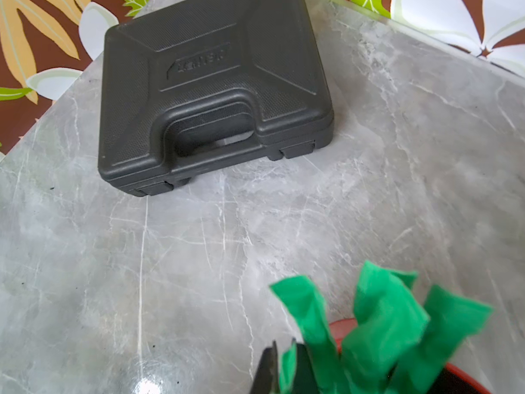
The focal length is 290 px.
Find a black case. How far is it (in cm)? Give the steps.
Pixel: (213, 71)
Opposite edges: (100, 111), (317, 53)
Apparent size = sqrt((317 - 100)^2 + (111 - 53)^2) = 225 px
Real size ≈ 22.4 cm
Depth = focal length * real size / apparent size = 290 * 22.4 / 225 = 28.9 cm
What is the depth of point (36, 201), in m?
0.37
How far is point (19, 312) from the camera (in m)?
0.33
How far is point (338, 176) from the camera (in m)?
0.29
